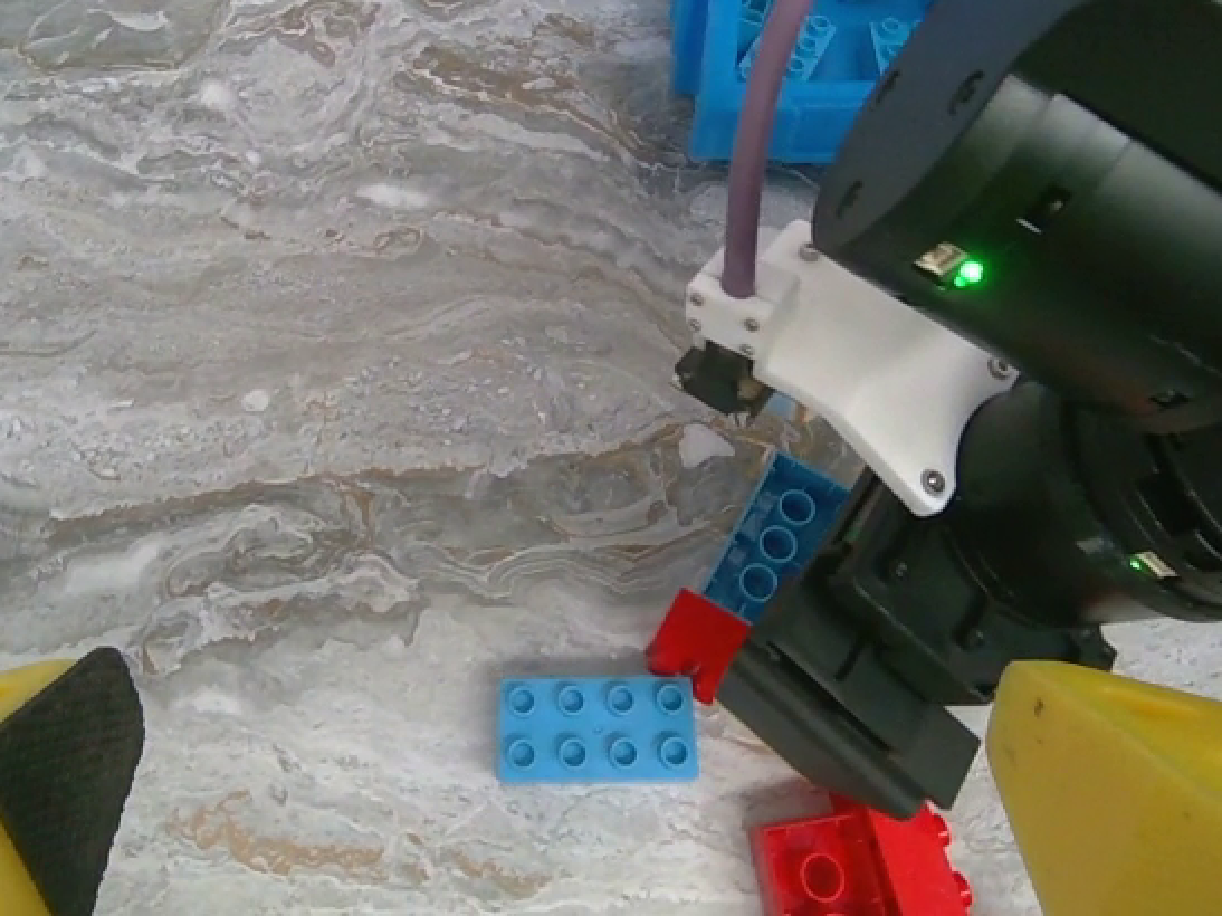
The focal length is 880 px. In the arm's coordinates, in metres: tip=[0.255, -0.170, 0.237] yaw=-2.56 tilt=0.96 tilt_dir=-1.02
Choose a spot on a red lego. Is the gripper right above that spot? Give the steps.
Red lego: at (698, 642)
Going straight down, the gripper lands at: (533, 820)
Error right in the picture ≈ 0.054 m
Error up in the picture ≈ 0.052 m
Picture right, in the arm's axes = (cos(yaw), sin(yaw)) = (cos(-2.56), sin(-2.56)) = (-0.836, -0.549)
Picture up, in the arm's axes = (-sin(yaw), cos(yaw)) = (0.549, -0.836)
Move = error right × picture right + error up × picture up = 0.054 × (-0.836, -0.549) + 0.052 × (0.549, -0.836) = (-0.017, -0.073) m
Goal = tip + move = (0.255, -0.170) + (-0.017, -0.073) = (0.238, -0.243) m
Length of the move = √((-0.017)² + (-0.073)²) = 0.075 m
Lined up (within 0.02 m)? 0.075 ≥ 0.02, so no
